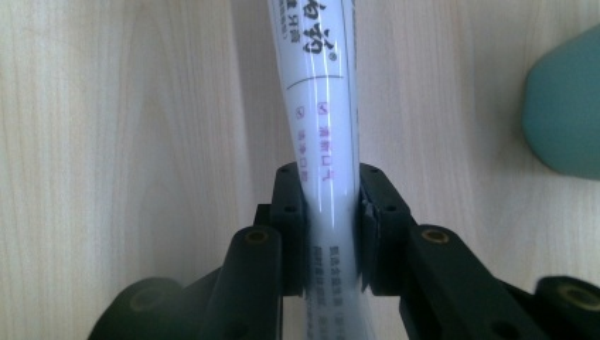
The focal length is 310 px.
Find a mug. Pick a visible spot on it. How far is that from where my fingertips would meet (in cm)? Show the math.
Where the fingertips would meet: pixel (323, 187), depth ≈ 11.2 cm
Mug: pixel (566, 115), depth ≈ 13.3 cm
Forward = object depth - fingertip depth = 13.3 - 11.2 = 2.1 cm
Right of the fingertips ≈ 10.8 cm
Down from the fingertips ≈ -3.0 cm
Total distance = sqrt(forward^2 + right^2 + down^2) = sqrt(2.1^2 + 10.8^2 + (-3.0)^2) = 11.4 cm
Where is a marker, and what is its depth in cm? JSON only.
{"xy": [319, 85], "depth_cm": 7.6}
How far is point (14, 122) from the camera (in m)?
0.135
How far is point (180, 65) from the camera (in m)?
0.142
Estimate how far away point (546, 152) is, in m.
0.151
